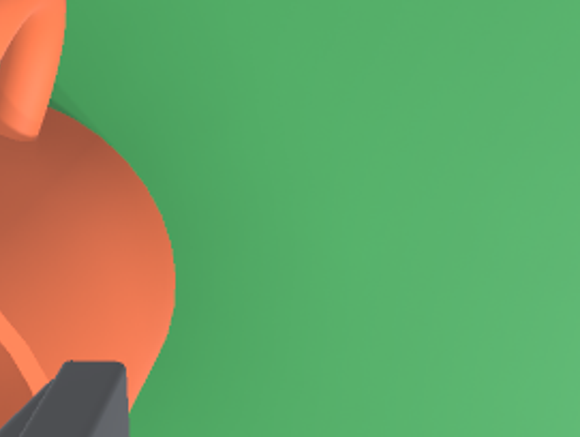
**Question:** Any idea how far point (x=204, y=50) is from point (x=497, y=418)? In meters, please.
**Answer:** 0.097 meters

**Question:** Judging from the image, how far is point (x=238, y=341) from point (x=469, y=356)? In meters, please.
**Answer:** 0.048 meters

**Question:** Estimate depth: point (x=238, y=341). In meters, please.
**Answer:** 0.292 meters

